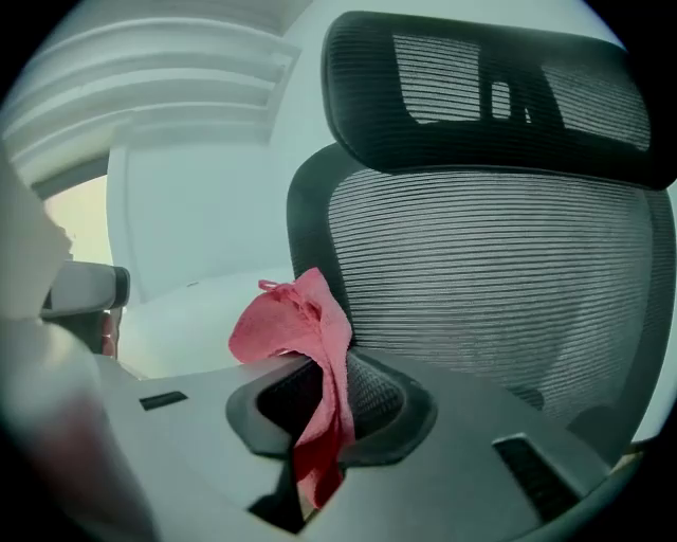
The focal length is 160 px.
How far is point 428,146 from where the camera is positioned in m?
0.079

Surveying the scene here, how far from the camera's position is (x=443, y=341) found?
113 millimetres

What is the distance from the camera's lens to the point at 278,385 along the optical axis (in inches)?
2.37

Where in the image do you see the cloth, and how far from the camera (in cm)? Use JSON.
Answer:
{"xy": [292, 324], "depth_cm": 10.7}

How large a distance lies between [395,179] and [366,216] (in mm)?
44

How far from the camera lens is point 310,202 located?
163 millimetres

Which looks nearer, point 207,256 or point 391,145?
point 391,145

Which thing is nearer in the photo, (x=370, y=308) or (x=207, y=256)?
(x=370, y=308)

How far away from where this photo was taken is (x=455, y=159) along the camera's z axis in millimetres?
83

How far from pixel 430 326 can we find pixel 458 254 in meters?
0.064

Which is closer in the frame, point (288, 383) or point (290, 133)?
point (288, 383)

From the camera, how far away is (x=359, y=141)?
0.082 m

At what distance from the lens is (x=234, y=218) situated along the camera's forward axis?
32.85 inches

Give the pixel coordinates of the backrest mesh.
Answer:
(497, 276)

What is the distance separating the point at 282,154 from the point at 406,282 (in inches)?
40.62

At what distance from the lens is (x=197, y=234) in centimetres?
70.2

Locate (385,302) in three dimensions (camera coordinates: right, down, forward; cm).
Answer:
(4.2, 3.0, 13.7)

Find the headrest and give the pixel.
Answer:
(477,85)

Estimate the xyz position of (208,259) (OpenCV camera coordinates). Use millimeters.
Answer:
(-723, -45, 747)

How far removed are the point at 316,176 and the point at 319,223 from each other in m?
0.056
